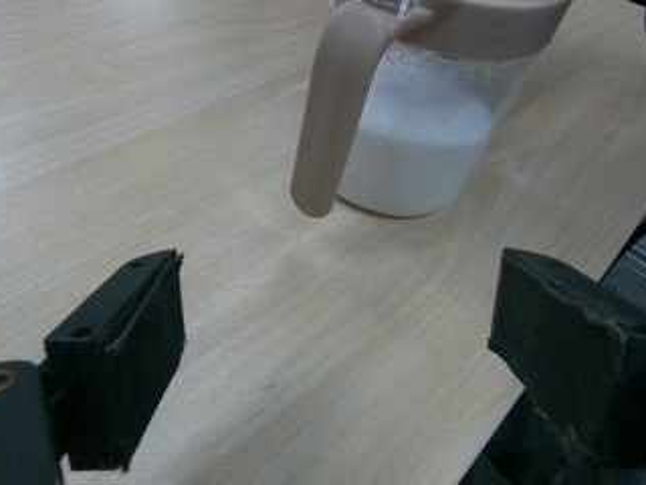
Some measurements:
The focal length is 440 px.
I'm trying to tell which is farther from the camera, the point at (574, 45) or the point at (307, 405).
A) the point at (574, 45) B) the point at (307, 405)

A

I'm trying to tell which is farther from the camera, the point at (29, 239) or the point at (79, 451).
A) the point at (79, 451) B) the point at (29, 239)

B

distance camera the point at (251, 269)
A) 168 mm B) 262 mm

A

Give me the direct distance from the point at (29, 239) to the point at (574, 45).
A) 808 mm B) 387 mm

B

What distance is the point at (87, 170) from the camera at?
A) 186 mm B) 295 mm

A

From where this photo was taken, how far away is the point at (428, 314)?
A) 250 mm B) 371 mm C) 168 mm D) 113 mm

C

